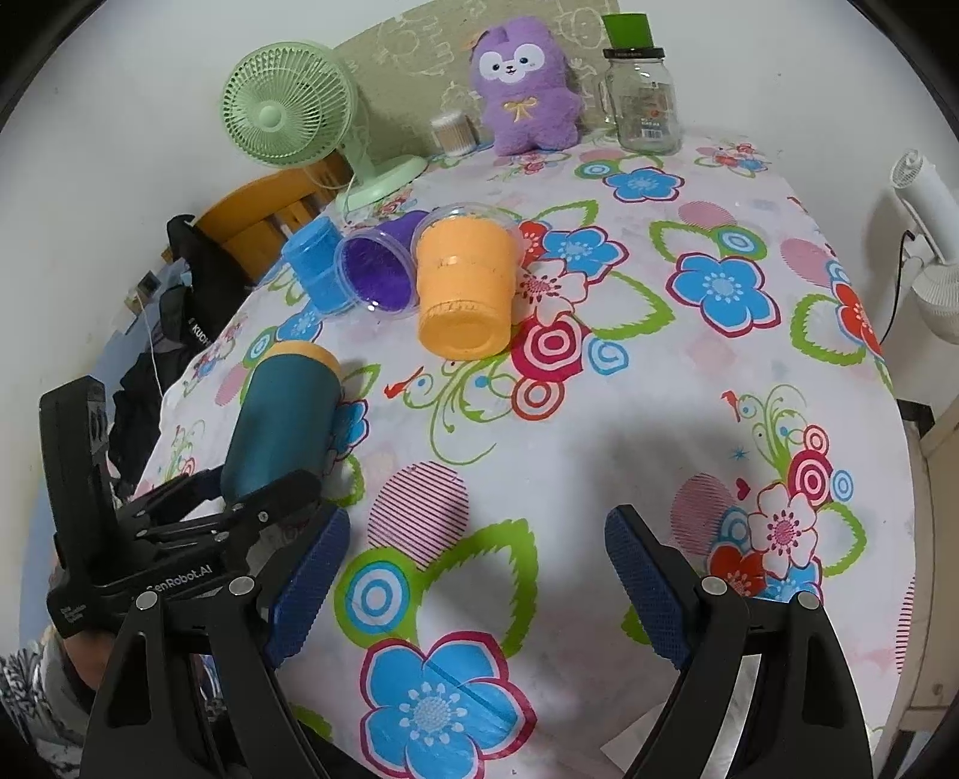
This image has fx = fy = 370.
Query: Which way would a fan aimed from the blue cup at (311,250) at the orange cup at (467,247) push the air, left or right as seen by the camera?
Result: Right.
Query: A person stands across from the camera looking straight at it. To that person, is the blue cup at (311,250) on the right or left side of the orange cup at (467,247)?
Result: Right.
